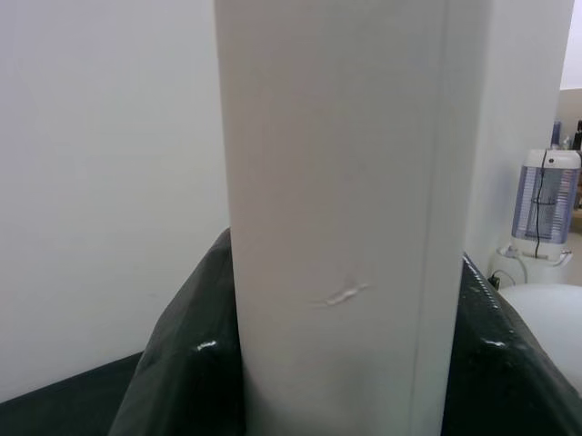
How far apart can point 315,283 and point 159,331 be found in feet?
0.089

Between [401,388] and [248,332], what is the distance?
26 millimetres

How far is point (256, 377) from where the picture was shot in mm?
62

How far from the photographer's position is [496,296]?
0.066m

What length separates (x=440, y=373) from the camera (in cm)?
6.0

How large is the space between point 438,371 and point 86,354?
0.568m

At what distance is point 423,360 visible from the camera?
5.9cm

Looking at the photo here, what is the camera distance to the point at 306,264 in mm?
56

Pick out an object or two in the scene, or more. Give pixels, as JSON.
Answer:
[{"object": "white upright leg", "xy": [336, 219]}]

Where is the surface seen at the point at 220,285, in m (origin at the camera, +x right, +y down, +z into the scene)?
(-0.012, 0.012, 0.065)

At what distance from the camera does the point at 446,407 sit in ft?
0.202

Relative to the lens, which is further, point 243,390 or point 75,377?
point 75,377

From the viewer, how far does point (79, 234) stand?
47.8cm

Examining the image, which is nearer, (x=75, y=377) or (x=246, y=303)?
(x=246, y=303)

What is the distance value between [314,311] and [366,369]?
0.041ft

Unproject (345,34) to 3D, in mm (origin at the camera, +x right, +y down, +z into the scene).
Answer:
(8, -28, 56)

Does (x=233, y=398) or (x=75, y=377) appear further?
(x=75, y=377)

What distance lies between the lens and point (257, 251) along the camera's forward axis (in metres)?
0.058
